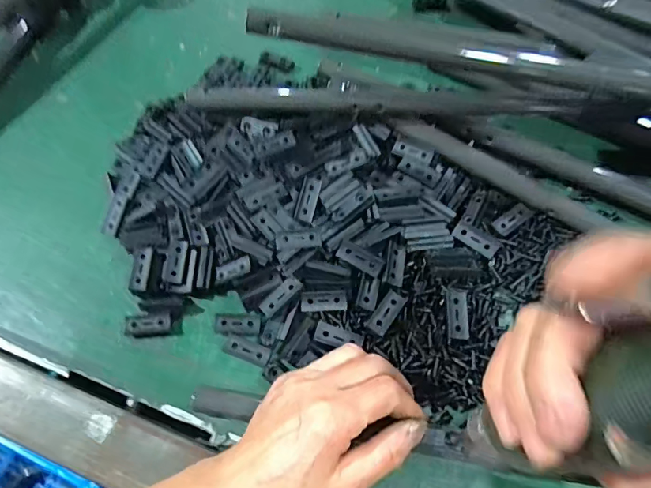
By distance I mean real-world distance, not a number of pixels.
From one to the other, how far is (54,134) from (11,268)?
0.142 metres

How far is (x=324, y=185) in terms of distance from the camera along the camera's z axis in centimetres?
37.4

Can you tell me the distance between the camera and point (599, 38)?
424 millimetres

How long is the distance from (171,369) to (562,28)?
0.447m

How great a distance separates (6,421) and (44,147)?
0.249 meters

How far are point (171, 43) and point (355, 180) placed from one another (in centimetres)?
27.0

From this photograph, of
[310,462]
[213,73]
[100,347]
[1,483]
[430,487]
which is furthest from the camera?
[1,483]

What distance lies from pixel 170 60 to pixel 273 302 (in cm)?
29.5

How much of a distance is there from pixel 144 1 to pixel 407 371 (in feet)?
1.575

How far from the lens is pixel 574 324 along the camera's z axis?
15.6 cm

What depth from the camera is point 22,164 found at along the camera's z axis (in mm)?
412

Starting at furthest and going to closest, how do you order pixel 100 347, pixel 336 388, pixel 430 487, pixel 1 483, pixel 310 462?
1. pixel 1 483
2. pixel 100 347
3. pixel 430 487
4. pixel 336 388
5. pixel 310 462

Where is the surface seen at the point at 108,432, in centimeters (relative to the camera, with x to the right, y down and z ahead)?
(-14.9, 12.9, 31.1)

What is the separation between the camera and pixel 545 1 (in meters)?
0.446

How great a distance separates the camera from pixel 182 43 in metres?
0.482

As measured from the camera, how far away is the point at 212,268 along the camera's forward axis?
359 millimetres

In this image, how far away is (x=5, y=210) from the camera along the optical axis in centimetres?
38.9

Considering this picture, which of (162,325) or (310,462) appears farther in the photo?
(162,325)

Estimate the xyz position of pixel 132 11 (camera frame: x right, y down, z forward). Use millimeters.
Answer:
(-214, -258, 503)

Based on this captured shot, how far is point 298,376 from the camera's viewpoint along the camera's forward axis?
28.3cm

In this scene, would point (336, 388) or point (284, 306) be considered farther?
point (284, 306)

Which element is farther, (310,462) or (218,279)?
(218,279)

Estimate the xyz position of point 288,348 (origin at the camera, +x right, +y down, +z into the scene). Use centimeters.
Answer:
(-2.7, 7.7, 34.1)
